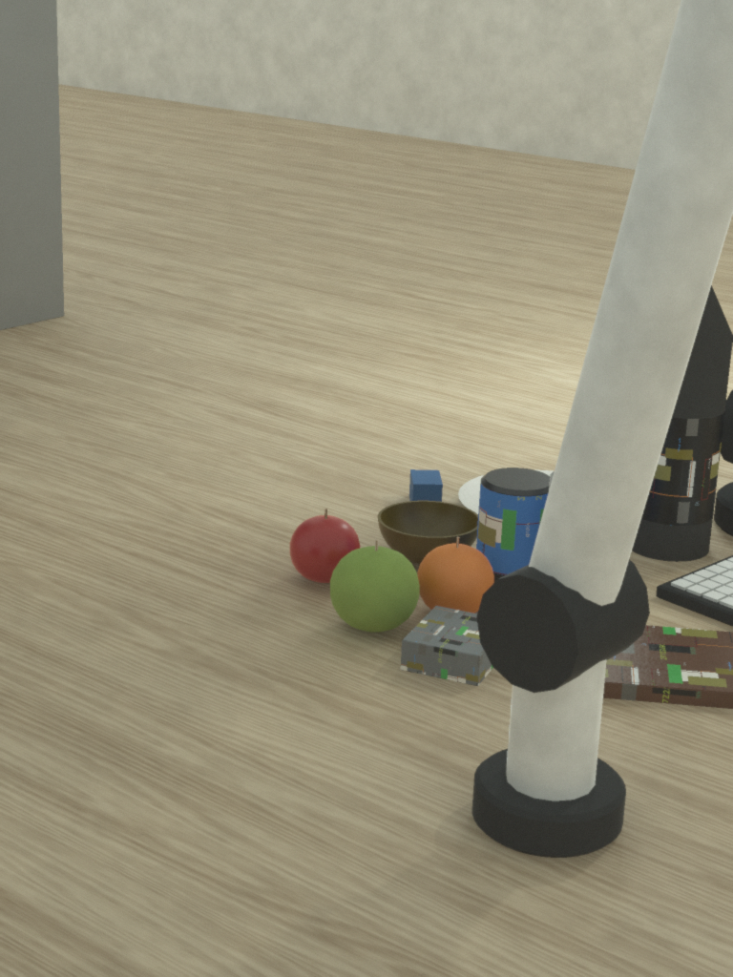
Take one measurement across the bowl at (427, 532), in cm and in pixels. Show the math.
Physical size ≈ 9.6 cm
Opposite edges: (381, 532), (476, 532)
Size in the image = 476 - 381 = 95 px
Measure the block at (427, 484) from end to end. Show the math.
Physical size ≈ 3.6 cm
Opposite edges: (409, 484), (442, 485)
Size in the image = √((442 - 409)² + (485 - 484)²) = 33 px
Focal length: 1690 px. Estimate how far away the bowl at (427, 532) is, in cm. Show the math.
Distance = focal length · physical size / size in the image = 1690 · 9.6 / 95 = 170.8 cm
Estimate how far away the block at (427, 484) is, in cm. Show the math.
Distance = focal length · physical size / size in the image = 1690 · 3.6 / 33 = 184.4 cm
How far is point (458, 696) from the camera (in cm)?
144.5
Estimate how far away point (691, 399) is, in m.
1.695
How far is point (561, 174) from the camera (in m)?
4.096
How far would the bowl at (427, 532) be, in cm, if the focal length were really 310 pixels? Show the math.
Distance = focal length · physical size / size in the image = 310 · 9.6 / 95 = 31.3 cm
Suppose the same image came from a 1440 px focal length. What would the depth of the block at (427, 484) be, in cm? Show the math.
Distance = focal length · physical size / size in the image = 1440 · 3.6 / 33 = 157.1 cm
